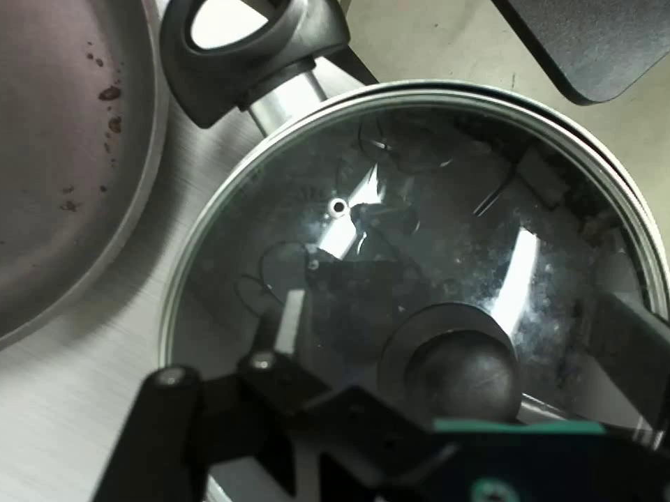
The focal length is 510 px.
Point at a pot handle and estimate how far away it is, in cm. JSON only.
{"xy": [249, 74], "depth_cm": 22.1}
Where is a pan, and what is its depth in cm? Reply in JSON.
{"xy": [38, 98], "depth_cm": 31.2}
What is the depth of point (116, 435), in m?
0.34
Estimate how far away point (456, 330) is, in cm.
20.2
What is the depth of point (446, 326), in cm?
20.5
